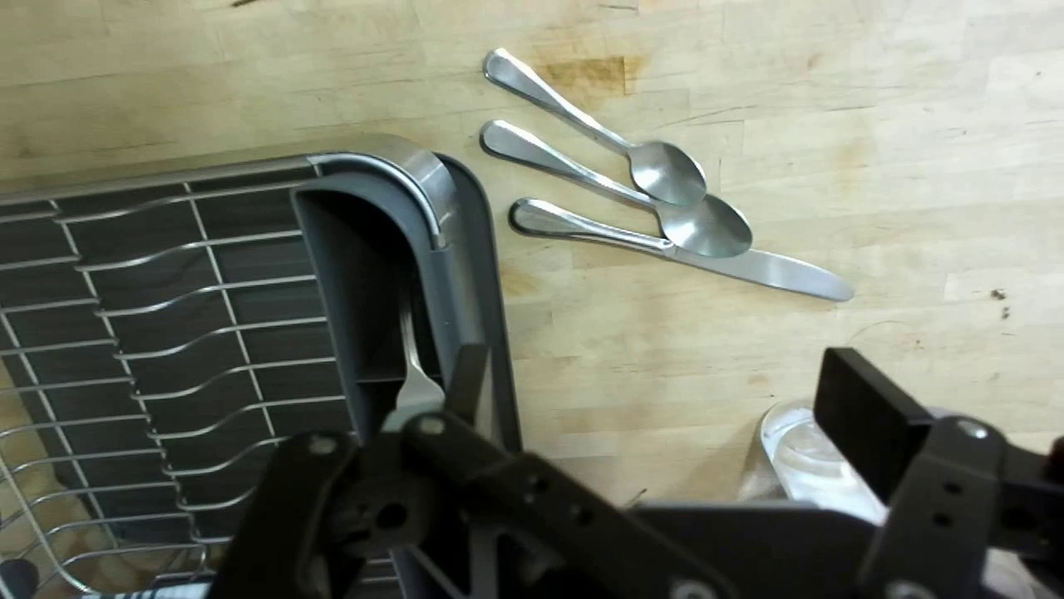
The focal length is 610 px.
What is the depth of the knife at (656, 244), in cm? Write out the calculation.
True size ≈ 25.1 cm
Opposite edges: (509, 211), (853, 290)
Size in pixels = sqrt((853 - 509)^2 + (290 - 211)^2) = 353 px
Distance from the camera = focal length * true size / size in pixels = 610 * 25.1 / 353 = 43.4 cm
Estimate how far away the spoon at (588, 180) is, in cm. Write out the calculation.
True size ≈ 19.8 cm
Opposite edges: (481, 140), (752, 242)
Size in pixels = sqrt((752 - 481)^2 + (242 - 140)^2) = 290 px
Distance from the camera = focal length * true size / size in pixels = 610 * 19.8 / 290 = 41.6 cm
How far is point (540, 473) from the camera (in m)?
0.094
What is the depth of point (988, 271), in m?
0.426
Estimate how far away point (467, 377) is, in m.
0.137
